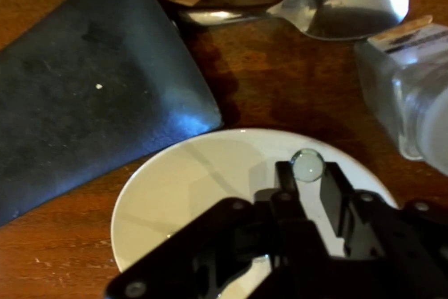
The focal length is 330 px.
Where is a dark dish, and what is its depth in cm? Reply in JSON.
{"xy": [69, 104], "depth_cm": 21.7}
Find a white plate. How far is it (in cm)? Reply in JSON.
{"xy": [190, 145], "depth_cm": 20.6}
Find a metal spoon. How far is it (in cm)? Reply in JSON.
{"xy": [336, 11], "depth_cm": 16.9}
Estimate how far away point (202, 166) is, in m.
0.229
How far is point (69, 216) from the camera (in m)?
0.287
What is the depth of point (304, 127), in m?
0.224
